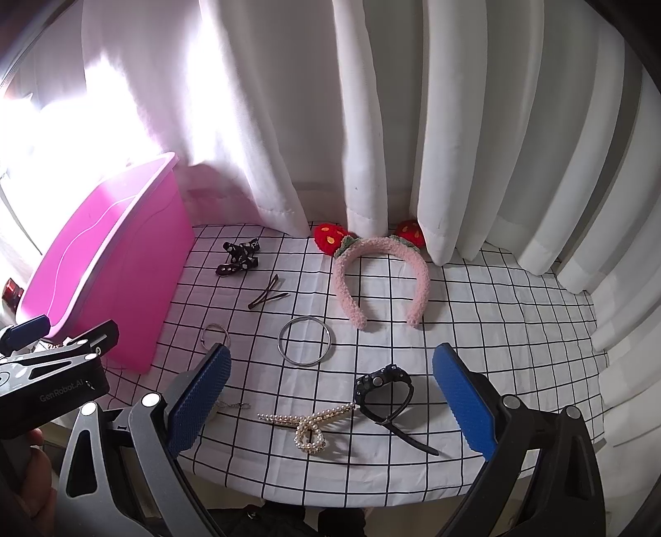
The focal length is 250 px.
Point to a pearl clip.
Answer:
[310,421]

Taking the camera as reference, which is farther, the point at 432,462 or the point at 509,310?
the point at 509,310

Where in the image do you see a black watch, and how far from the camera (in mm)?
[386, 393], 289 mm

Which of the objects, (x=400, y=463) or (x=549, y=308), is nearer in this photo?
(x=400, y=463)

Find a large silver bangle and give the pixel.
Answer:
(305, 341)

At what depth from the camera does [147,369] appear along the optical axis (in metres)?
0.30

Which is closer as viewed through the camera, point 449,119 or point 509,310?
point 449,119

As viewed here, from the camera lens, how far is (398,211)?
430 millimetres

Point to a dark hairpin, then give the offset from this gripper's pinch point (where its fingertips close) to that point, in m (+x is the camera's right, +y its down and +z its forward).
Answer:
(269,295), offset (-0.097, -0.014, 0.251)

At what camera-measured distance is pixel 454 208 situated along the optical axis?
1.024 feet

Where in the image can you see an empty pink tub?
[103, 285]

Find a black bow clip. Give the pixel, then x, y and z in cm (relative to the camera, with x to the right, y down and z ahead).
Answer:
(240, 258), at (-15.0, -3.7, 39.7)

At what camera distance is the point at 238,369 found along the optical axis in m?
0.31

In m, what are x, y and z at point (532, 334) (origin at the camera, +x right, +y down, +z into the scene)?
(0.330, 0.088, 0.313)

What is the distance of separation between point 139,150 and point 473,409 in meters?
0.57

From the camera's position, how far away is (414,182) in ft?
1.13

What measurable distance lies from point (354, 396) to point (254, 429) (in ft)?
0.43

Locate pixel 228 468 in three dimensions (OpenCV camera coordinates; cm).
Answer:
(-12.5, 22.5, 22.5)

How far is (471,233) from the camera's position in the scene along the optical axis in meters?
0.36

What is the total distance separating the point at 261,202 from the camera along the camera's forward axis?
0.39 meters

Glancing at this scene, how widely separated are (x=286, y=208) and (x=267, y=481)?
0.39 metres

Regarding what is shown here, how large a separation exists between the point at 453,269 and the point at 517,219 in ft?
0.53

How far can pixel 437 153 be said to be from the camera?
0.846 ft
